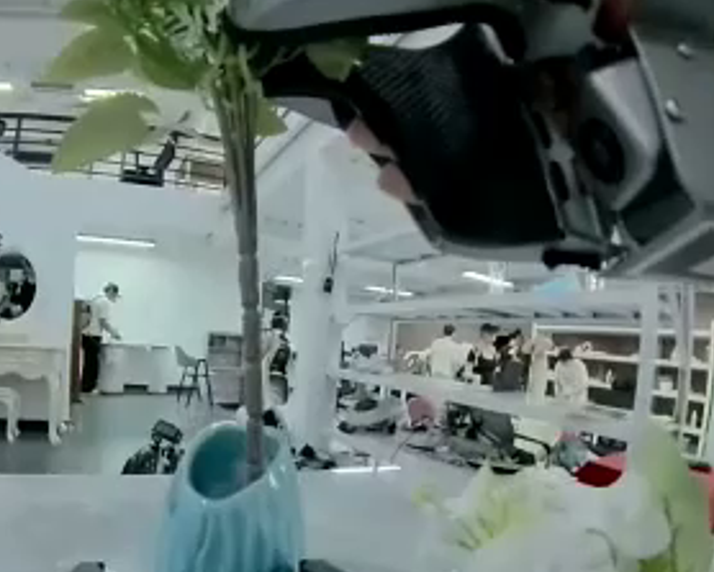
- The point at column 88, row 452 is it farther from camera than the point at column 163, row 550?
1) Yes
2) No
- 1
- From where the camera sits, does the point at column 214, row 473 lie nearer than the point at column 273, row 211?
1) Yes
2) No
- 1
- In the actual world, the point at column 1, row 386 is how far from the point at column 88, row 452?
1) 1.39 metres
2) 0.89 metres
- 2
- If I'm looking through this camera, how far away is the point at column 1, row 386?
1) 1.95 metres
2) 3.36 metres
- 1
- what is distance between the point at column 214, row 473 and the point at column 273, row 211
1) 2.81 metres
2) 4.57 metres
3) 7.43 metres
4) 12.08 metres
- 2
